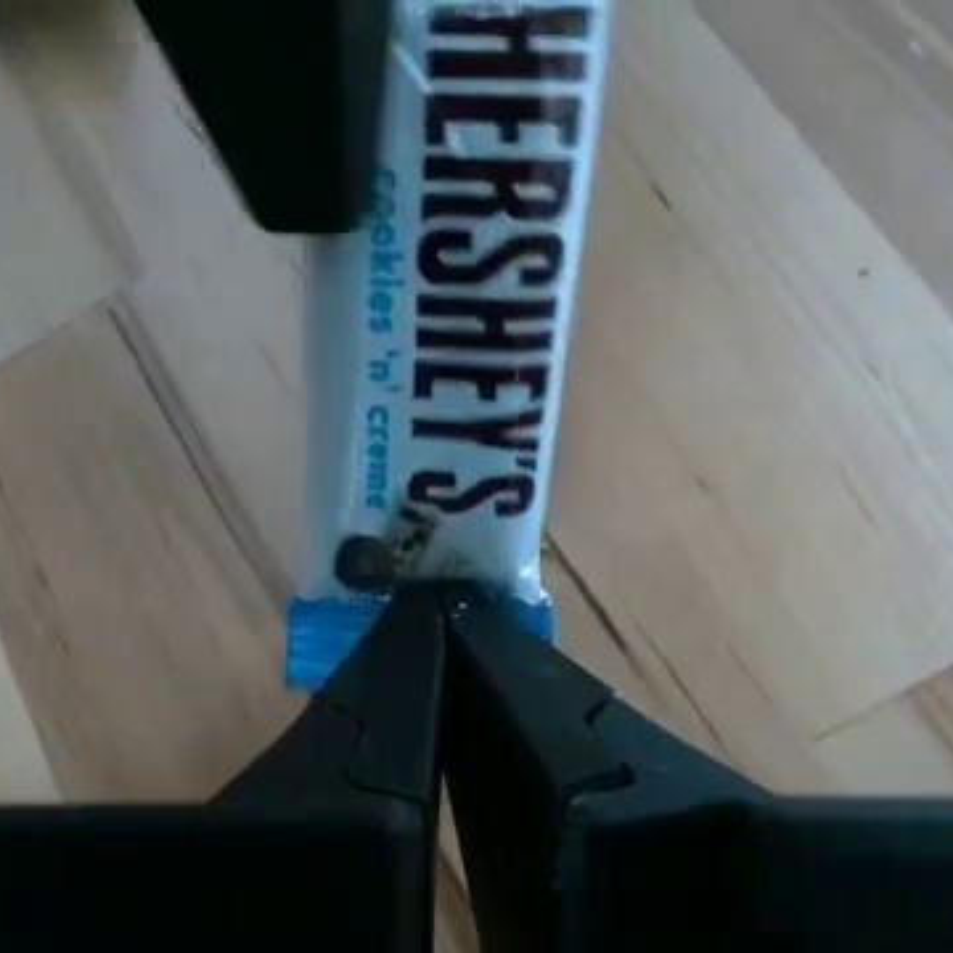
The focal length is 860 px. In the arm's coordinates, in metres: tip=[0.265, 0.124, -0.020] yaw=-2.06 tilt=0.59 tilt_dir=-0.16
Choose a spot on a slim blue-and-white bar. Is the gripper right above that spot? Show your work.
Slim blue-and-white bar: pixel (469, 292)
Going straight down, the gripper lands at: (449, 623)
Error right in the image ≈ 0.006 m
Error up in the image ≈ 0.031 m
Image right, in the arm's axes = (cos(yaw), sin(yaw)) = (cos(-2.06), sin(-2.06)) = (-0.470, -0.883)
Image up, in the arm's axes = (-sin(yaw), cos(yaw)) = (0.883, -0.470)
Move = error right × image right + error up × image up = 0.006 × (-0.470, -0.883) + 0.031 × (0.883, -0.470) = (0.025, -0.020) m
New position = tip + move = (0.265, 0.124) + (0.025, -0.020) = (0.290, 0.104) m
Distance to move = √(0.025² + (-0.020)²) = 0.032 m
Lined up (within 0.02 m)? 0.032 ≥ 0.02, so no
